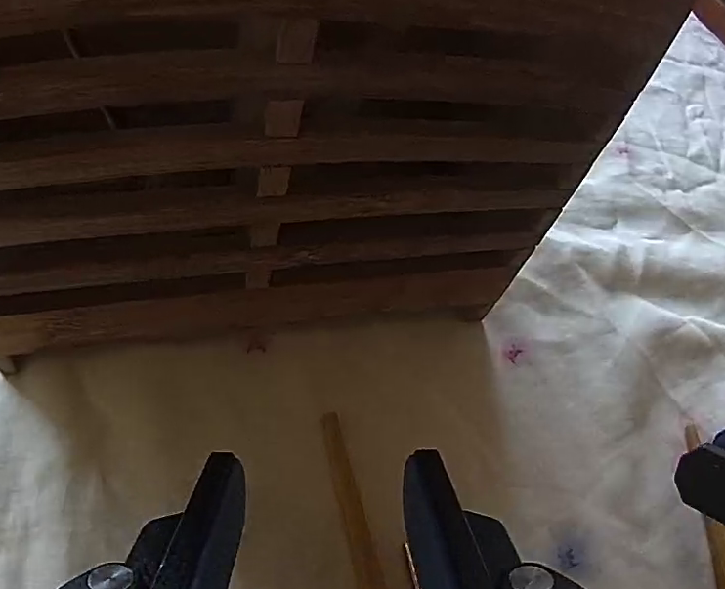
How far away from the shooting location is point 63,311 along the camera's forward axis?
122 mm

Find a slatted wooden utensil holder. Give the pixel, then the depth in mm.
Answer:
(238, 112), 93 mm

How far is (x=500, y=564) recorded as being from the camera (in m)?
0.085

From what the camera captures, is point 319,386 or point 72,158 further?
point 319,386

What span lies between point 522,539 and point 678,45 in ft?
1.171

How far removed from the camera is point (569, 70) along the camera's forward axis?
0.337 feet

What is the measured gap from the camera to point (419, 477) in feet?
0.346

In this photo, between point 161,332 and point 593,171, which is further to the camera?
point 593,171

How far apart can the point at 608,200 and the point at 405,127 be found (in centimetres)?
15.0

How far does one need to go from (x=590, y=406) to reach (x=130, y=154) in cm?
14.4

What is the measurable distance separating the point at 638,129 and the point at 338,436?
0.219 metres

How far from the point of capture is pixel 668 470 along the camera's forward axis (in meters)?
0.164

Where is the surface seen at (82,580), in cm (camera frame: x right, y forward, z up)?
(-4.0, 7.4, -4.1)

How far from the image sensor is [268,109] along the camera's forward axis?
0.094 m

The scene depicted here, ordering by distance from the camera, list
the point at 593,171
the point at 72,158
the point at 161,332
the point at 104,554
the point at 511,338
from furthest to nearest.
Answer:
the point at 593,171, the point at 511,338, the point at 161,332, the point at 104,554, the point at 72,158

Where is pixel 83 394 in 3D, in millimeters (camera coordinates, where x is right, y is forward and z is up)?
(-69, 137, -24)

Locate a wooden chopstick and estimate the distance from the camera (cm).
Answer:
(366, 571), 13.0 cm

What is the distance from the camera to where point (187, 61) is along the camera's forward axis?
81 millimetres

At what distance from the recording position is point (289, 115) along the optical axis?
0.096 metres
